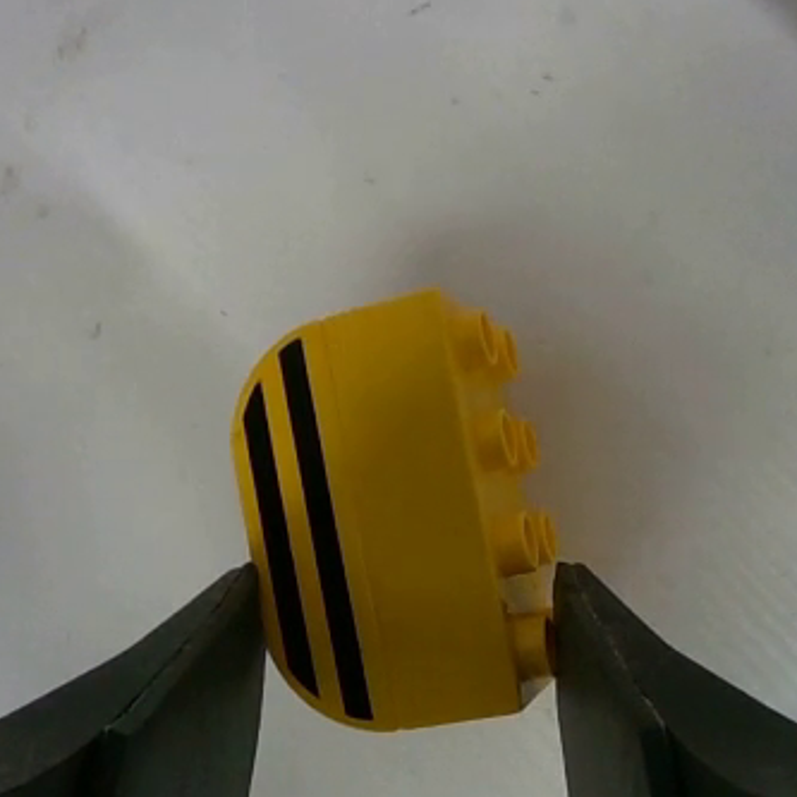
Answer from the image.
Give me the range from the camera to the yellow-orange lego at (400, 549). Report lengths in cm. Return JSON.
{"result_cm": 13.7}

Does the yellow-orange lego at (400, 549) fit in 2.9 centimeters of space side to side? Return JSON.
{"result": false}

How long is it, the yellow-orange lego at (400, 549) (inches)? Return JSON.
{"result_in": 2.4}

